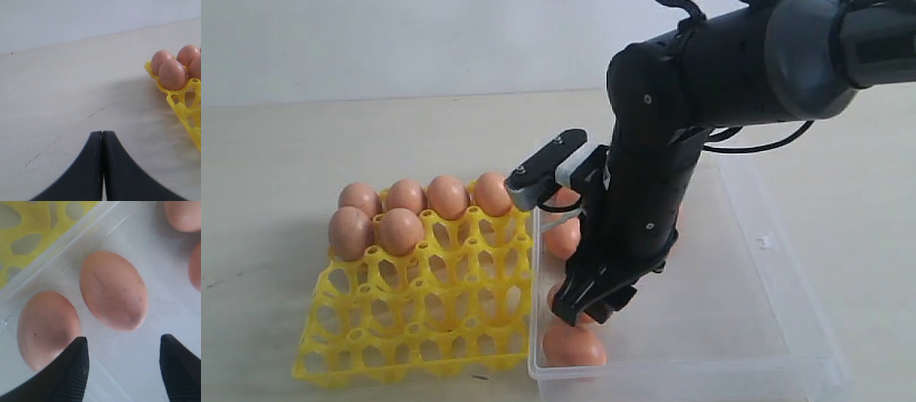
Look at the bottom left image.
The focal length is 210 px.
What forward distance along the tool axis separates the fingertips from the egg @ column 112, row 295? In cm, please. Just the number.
1.9
